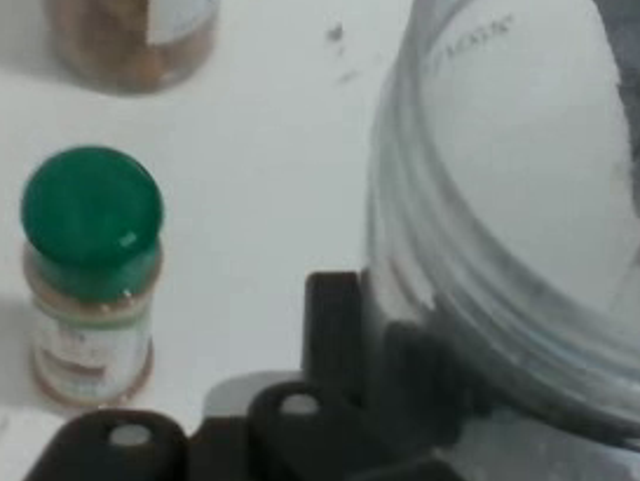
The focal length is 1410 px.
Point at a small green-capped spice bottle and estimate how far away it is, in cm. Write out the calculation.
Position in the image: (90, 209)
Edge pixels: (26, 278), (155, 278)
Apparent size = 155 - 26 = 129 px
Physical size: about 3.4 cm
Depth = focal length * physical size / apparent size = 1410 * 3.4 / 129 = 37.2 cm
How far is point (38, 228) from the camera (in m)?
0.357
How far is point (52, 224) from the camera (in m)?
0.357
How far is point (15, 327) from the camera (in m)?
0.451
